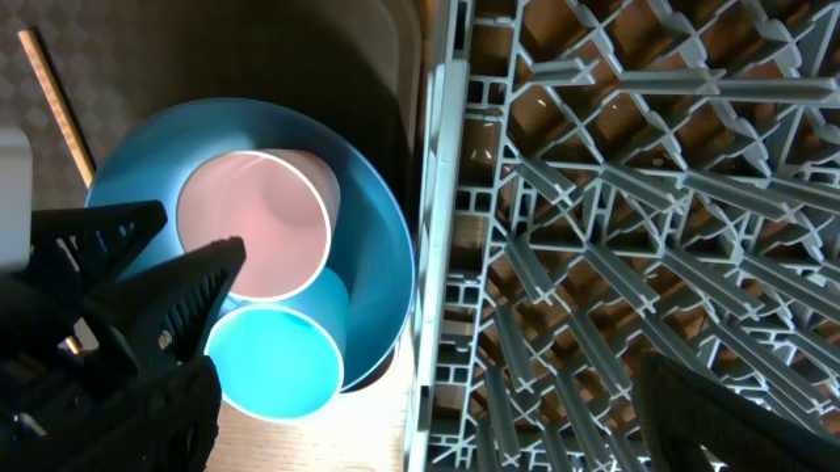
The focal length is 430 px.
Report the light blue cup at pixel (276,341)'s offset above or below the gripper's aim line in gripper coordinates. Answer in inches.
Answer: 3.7 down
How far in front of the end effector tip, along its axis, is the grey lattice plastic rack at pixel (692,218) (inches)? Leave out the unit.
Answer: 7.4
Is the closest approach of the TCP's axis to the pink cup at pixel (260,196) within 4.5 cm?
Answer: No
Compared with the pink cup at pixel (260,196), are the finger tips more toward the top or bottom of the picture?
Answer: Bottom
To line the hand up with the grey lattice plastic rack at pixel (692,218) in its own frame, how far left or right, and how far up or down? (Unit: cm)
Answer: 18.1 to the right / 3.5 down
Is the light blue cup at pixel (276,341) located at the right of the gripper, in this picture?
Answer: No
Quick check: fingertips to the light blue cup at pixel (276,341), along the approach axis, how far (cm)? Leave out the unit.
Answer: 13.4
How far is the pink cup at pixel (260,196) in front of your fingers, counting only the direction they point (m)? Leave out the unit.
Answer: 0.178
